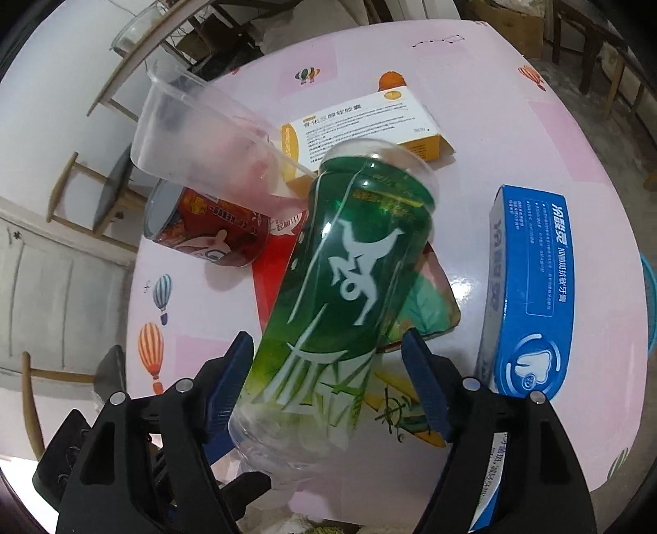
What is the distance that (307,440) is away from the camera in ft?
0.360

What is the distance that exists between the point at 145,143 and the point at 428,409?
0.547ft

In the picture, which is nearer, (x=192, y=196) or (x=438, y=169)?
(x=192, y=196)

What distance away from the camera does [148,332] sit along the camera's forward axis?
10.08 inches

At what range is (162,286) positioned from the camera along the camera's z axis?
0.875 feet

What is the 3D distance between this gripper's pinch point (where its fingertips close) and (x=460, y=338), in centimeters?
8.2

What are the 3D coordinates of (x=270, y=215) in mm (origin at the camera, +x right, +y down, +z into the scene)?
(-44, -46, 197)

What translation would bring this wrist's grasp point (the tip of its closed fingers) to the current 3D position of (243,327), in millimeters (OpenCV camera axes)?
(-70, 10, 72)

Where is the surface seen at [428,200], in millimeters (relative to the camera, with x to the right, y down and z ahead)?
(52, -36, 116)

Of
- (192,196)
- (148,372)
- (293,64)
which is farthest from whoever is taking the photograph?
(293,64)

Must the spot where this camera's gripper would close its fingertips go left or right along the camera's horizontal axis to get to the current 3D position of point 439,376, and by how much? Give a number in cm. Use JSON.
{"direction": "right", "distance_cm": 3.9}

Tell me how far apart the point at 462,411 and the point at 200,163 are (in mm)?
154

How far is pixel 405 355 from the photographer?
0.354 ft

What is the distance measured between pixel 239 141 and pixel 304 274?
0.242ft

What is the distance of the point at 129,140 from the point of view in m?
0.953

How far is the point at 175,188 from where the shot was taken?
137mm

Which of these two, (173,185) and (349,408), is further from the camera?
(173,185)

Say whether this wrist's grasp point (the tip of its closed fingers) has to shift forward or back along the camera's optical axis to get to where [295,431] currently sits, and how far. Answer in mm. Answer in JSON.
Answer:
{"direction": "back", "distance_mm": 20}

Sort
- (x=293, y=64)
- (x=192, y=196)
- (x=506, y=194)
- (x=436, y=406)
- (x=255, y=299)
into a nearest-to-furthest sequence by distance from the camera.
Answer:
(x=436, y=406)
(x=506, y=194)
(x=192, y=196)
(x=255, y=299)
(x=293, y=64)

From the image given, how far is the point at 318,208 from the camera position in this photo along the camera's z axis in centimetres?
11.8

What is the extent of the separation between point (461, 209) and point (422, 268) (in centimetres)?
5.5

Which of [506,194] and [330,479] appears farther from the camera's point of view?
[330,479]

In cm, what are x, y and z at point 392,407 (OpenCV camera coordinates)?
(4.3, 8.6, 14.0)

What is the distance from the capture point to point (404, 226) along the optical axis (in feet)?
0.369

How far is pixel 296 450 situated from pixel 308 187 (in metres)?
0.173

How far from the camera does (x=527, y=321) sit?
0.091 meters

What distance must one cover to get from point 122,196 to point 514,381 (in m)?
1.191
